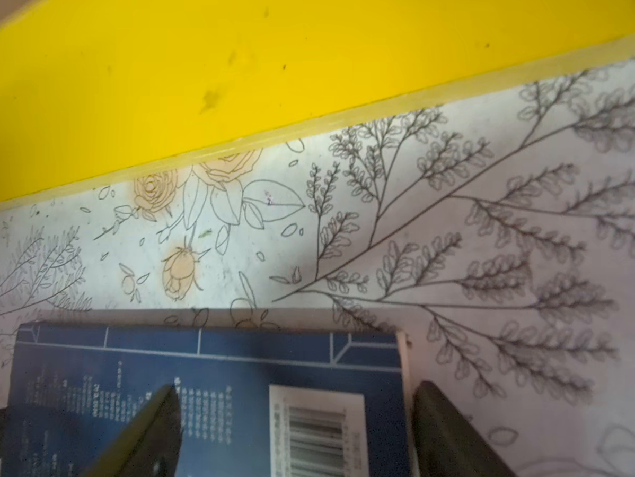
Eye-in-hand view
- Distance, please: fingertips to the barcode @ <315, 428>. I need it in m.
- 0.012 m
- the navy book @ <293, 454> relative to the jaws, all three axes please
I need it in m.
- right by 0.000 m; down by 0.018 m; back by 0.001 m
